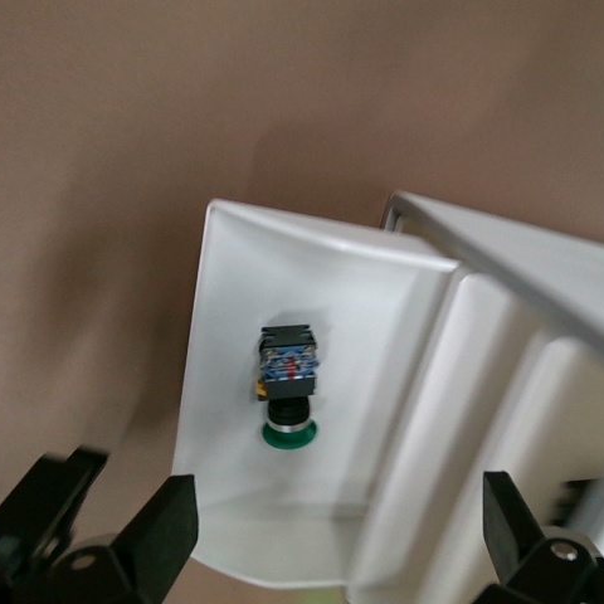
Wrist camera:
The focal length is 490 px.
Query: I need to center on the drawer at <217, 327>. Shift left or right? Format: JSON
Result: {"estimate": "left"}
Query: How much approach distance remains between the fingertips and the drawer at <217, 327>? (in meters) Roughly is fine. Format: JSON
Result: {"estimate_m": 0.15}
